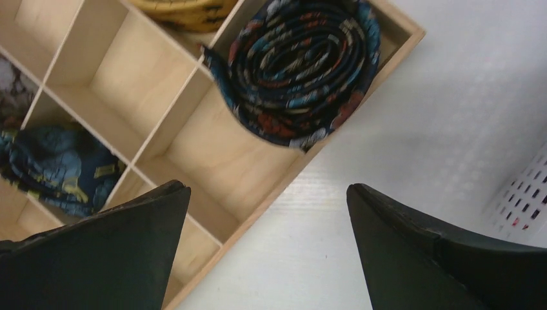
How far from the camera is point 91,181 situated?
245mm

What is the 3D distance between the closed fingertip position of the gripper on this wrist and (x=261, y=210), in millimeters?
88

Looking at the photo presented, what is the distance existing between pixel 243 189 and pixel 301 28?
0.16 m

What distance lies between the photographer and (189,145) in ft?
0.92

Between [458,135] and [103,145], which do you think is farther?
[103,145]

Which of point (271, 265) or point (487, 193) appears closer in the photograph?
point (487, 193)

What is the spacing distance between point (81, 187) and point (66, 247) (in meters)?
0.21

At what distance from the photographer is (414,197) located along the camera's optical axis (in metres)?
0.24

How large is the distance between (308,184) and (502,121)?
164mm

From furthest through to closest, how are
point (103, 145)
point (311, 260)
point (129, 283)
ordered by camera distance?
point (311, 260)
point (103, 145)
point (129, 283)

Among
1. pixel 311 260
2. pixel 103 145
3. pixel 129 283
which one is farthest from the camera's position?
pixel 311 260

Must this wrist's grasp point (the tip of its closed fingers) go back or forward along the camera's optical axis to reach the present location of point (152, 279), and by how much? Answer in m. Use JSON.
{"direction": "back", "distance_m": 0.043}

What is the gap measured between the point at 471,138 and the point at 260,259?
223 mm

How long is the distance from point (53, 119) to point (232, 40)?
200mm

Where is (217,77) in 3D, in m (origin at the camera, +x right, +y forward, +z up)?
(-0.034, 0.178, 0.049)

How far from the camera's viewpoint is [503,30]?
0.21 meters

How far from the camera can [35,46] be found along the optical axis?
0.28m

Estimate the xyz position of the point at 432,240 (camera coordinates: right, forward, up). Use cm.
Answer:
(4.3, 7.3, -2.3)

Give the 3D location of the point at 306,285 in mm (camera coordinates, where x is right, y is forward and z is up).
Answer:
(36, 285, -135)

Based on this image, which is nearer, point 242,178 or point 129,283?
point 129,283

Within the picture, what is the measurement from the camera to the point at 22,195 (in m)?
0.32

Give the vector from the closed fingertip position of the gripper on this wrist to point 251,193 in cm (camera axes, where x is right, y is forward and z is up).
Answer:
(-1.8, 12.8, -2.1)

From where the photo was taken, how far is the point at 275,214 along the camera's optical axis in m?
0.28

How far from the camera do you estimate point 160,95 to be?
0.911 ft

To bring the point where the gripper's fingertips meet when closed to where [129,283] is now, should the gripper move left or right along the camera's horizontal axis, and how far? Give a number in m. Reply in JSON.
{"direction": "left", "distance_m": 0.043}

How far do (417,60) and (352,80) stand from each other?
0.08 meters

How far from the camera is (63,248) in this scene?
6.2 cm
